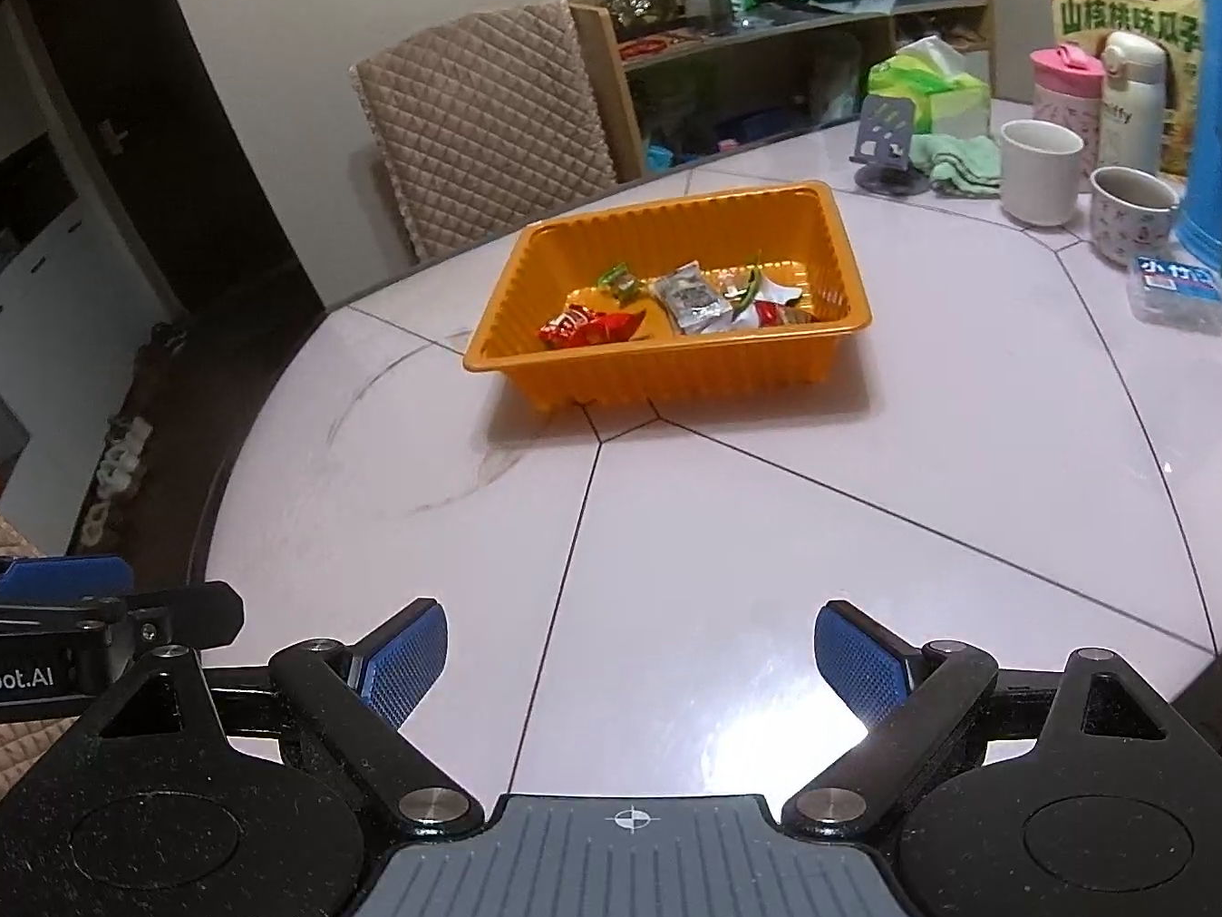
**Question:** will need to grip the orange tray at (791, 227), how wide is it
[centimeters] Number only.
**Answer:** 27.8

